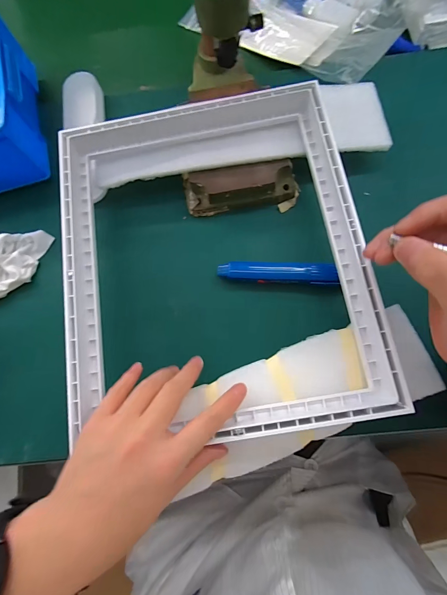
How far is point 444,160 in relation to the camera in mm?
343

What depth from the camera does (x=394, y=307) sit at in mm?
284

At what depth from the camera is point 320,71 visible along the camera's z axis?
38.1 centimetres

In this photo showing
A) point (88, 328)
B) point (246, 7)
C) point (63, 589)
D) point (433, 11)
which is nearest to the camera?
point (63, 589)

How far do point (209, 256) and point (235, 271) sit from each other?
0.146 ft

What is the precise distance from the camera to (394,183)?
34.8cm

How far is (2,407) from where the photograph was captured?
330 millimetres

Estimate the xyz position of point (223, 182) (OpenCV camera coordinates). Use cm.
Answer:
(0.0, -12.6, 33.2)

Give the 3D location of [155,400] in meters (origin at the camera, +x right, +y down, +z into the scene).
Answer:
(-0.053, 0.080, 0.238)

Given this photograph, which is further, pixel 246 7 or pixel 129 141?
pixel 129 141

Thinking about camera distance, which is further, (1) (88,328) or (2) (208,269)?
(2) (208,269)

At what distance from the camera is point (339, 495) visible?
1.331ft

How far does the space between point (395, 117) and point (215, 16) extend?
26.1 cm

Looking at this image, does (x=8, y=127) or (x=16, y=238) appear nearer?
(x=8, y=127)

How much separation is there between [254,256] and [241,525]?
32.2cm

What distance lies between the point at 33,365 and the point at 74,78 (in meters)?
0.352

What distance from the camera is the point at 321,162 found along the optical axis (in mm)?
310

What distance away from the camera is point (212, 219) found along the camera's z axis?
360 mm

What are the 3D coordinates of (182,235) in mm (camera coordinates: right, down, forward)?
(-48, -73, 357)

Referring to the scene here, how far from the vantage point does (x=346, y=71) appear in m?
0.365

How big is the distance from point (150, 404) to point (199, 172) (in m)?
0.249

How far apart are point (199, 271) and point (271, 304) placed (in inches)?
3.50

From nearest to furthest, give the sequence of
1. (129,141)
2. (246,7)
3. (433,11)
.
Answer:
(246,7)
(129,141)
(433,11)
